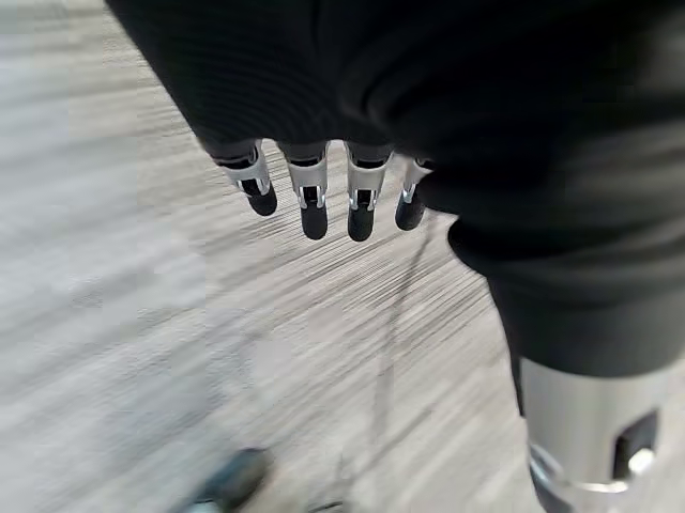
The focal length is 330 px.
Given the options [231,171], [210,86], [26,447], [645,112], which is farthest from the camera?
[26,447]

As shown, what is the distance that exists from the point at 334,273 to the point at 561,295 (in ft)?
1.95

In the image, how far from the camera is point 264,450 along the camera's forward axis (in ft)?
1.73

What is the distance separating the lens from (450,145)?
63 mm

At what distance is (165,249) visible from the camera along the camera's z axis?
55.0 centimetres

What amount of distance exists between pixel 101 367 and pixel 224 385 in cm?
17.0

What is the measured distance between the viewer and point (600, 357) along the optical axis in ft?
0.25

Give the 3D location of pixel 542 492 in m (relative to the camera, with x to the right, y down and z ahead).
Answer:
(0.064, 0.072, 0.113)

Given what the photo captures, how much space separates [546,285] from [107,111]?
726 mm

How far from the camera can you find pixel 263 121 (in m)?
0.08

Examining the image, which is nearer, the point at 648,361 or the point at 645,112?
the point at 645,112

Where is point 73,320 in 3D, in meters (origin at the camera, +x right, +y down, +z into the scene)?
(-0.399, 0.062, 0.487)

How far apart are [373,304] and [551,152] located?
0.63 meters

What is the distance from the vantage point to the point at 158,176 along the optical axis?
571mm

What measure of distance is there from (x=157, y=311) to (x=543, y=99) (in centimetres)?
58.4

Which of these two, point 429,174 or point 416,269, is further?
point 416,269

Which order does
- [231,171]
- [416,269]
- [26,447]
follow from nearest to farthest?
[231,171], [26,447], [416,269]

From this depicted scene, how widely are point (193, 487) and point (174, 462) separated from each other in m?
0.04

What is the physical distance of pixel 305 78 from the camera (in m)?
0.07

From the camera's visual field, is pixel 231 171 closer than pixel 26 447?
Yes

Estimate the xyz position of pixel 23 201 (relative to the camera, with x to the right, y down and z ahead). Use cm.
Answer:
(-49.0, -11.4, 50.2)

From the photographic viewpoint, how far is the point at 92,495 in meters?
0.44

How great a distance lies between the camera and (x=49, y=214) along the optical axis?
51.1cm
